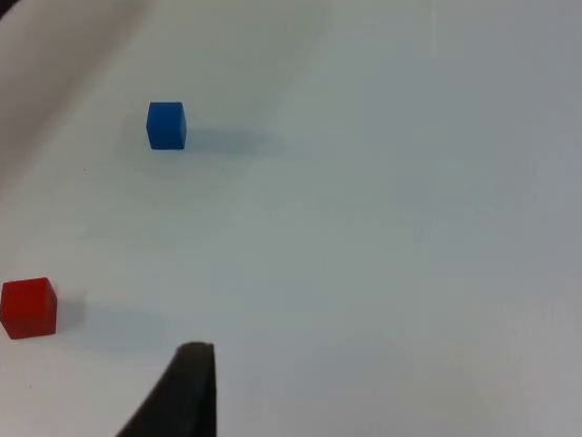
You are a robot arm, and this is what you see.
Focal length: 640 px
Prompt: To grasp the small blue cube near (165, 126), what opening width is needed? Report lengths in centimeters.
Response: 3.4 cm

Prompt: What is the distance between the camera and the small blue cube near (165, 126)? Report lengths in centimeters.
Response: 52.8 cm

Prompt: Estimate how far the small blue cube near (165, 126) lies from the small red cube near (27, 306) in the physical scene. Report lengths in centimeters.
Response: 18.6 cm

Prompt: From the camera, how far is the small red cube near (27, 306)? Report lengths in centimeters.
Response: 42.1 cm

